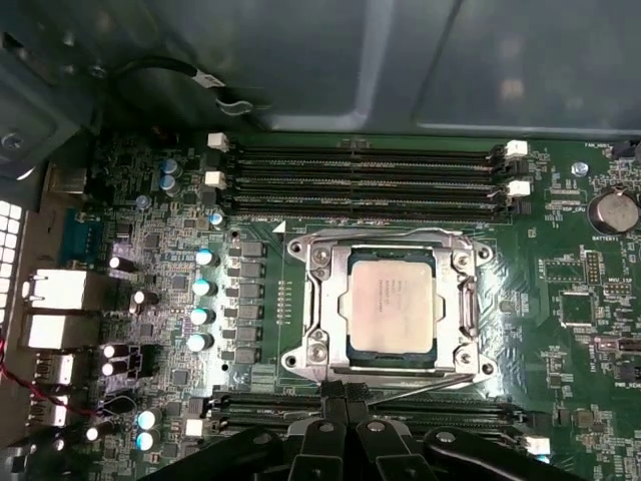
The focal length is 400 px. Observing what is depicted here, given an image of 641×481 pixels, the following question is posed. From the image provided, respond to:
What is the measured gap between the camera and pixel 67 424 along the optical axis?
0.18 m

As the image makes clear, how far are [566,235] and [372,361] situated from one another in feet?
0.39

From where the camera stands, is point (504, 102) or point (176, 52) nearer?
point (176, 52)

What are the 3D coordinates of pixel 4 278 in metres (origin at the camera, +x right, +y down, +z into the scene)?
(-0.130, 0.013, 0.161)

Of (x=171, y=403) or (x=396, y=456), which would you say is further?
(x=171, y=403)

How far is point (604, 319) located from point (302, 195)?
0.16 m

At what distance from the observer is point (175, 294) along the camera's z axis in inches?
7.83

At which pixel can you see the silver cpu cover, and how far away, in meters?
(391,246), 0.195 meters

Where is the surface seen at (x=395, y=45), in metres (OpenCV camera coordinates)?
(0.028, -0.075, 0.147)

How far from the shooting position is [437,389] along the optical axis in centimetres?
18.6

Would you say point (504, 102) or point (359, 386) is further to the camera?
point (504, 102)

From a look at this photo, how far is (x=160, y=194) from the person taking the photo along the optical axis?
208mm

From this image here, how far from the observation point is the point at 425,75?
0.537ft

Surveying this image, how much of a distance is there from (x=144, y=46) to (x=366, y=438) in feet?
0.53

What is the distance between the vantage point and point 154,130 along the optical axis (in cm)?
19.8

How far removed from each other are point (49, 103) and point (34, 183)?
0.150 feet

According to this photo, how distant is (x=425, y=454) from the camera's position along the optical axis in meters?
0.10

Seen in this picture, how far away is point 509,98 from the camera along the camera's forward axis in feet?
0.59
